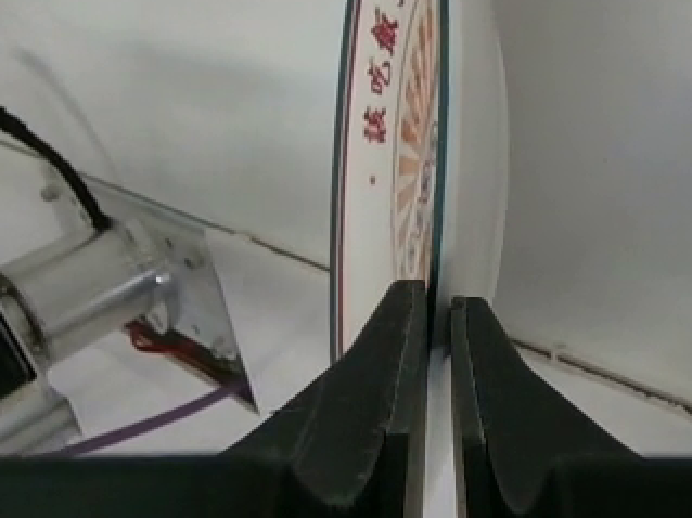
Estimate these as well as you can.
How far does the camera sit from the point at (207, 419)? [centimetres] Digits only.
59.6
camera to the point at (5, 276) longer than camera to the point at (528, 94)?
yes
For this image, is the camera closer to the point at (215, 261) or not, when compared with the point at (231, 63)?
no
